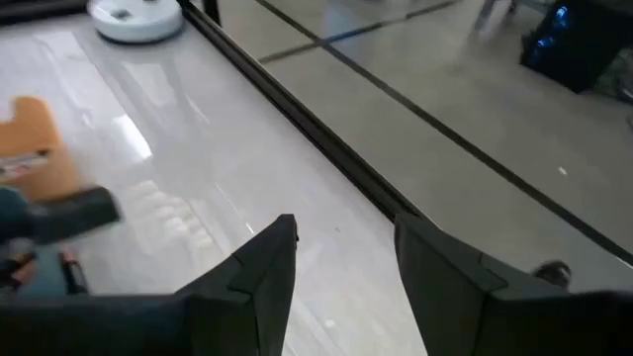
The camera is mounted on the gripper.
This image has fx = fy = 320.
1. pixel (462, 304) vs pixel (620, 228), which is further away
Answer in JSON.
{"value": "pixel (620, 228)"}
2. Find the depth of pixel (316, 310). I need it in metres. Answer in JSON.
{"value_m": 0.25}
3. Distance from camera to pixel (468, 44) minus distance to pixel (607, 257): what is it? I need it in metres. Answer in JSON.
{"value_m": 1.13}
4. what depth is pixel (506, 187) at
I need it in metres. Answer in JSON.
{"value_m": 1.52}
